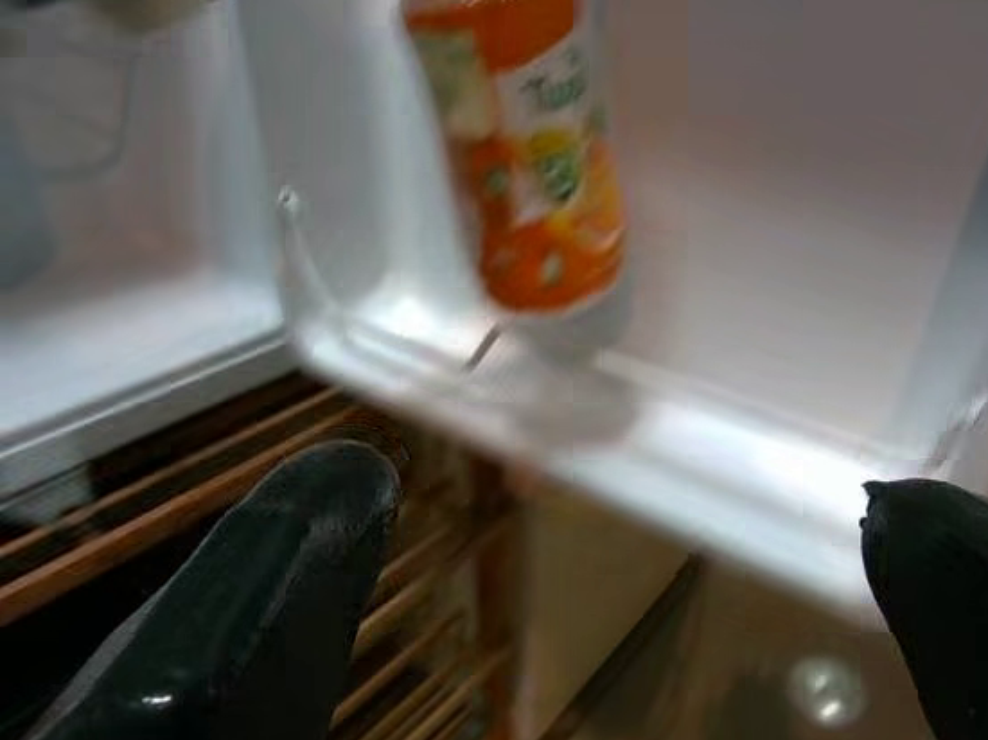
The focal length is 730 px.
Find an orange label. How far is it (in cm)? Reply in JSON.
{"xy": [529, 164], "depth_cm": 21.8}
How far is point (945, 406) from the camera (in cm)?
23.4
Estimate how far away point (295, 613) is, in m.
0.07
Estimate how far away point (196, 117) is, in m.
0.43
